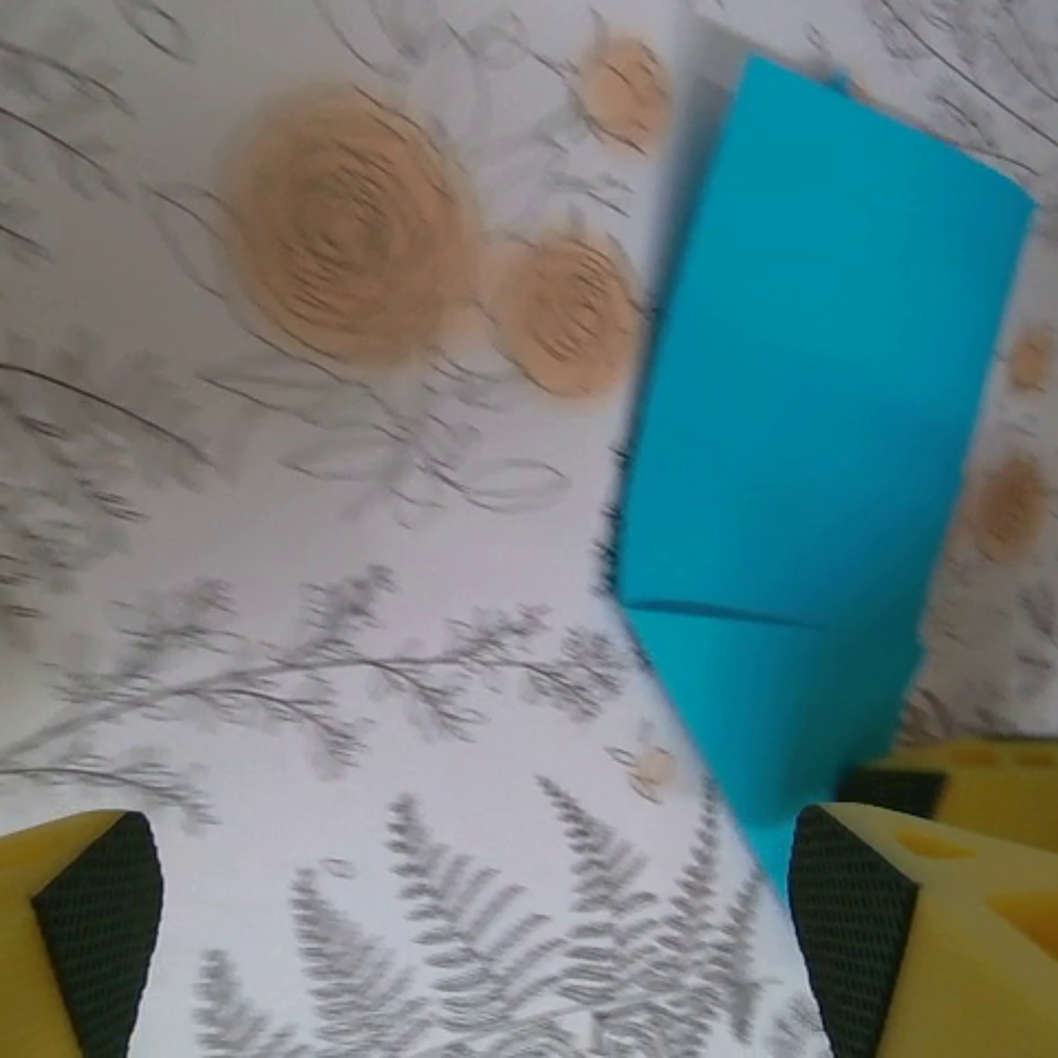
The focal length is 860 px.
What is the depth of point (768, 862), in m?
0.194
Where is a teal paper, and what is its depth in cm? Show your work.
Pixel: (825, 441)
Edge pixels: (708, 760), (875, 109)
Span in the image = √((875 − 708)² + (760 − 109)²) = 672 px
Actual span ≈ 13.5 cm
Distance = focal length × actual span ÷ span in the image = 860 × 13.5 ÷ 672 = 17.3 cm
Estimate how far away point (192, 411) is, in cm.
12.1
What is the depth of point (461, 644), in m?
0.148
